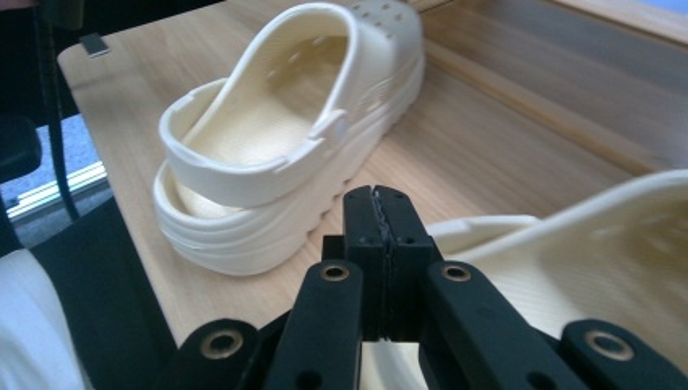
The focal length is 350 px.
**Question:** Which would the camera see as farther away: point (x=546, y=301) or point (x=438, y=291)?
**Answer:** Point (x=546, y=301).

**Question:** If I drew a straight line from point (x=279, y=285) to point (x=387, y=148), how long would it be, in inches? A rough figure will do.
**Answer:** Approx. 5 inches.

**Question:** what depth is point (x=68, y=231) at
Use inches. A rough figure will do.
**Answer:** Approx. 12 inches.

**Question:** Compute the depth of point (x=150, y=142) in camera coordinates. Use inches. A rough figure will do.
**Answer:** Approx. 11 inches.

**Question:** What is the distance between the camera and point (x=46, y=267), in inches? A rough figure will do.
**Answer:** Approx. 11 inches.

**Question:** Which has more distance from the camera: point (x=279, y=285) or point (x=387, y=148)?
**Answer:** Point (x=387, y=148).

